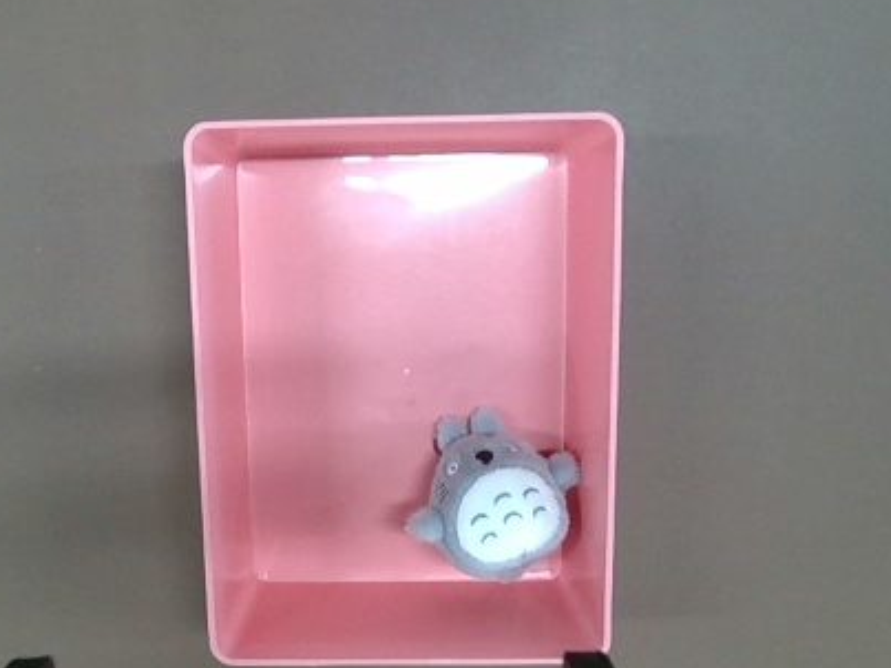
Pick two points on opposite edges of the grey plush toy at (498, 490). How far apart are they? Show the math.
Physical size ~ 9.0 cm
Edge pixels: (473, 573), (515, 438)
Apparent size = sqrt((515 - 473)**2 + (573 - 438)**2) = 141 px
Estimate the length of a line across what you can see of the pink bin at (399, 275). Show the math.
Physical size ~ 31.9 cm
Edge pixels: (403, 117), (408, 661)
Apparent size = sqrt((408 - 403)**2 + (661 - 117)**2) = 544 px
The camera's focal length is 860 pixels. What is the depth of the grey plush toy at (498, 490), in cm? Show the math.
Distance from the camera = focal length * physical size / apparent size = 860 * 9.0 / 141 = 54.9 cm
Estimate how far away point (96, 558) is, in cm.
61.1
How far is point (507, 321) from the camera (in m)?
0.577
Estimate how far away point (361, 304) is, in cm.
57.9
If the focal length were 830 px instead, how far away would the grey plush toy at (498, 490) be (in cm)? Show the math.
Distance from the camera = focal length * physical size / apparent size = 830 * 9.0 / 141 = 53.0 cm
